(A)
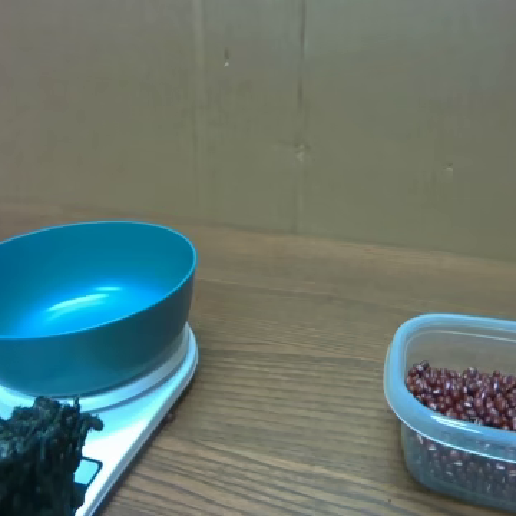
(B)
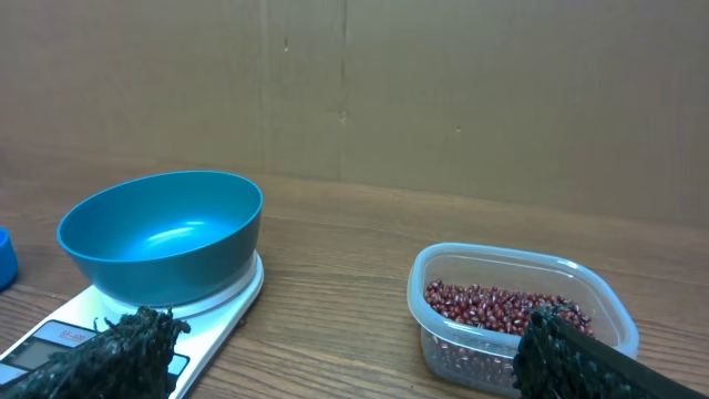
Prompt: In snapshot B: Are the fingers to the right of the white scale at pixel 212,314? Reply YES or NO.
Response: YES

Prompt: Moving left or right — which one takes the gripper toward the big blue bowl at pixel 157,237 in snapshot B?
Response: left

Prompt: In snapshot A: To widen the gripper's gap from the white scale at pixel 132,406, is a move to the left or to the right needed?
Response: right

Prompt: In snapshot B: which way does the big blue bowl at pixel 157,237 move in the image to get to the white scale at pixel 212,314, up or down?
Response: down

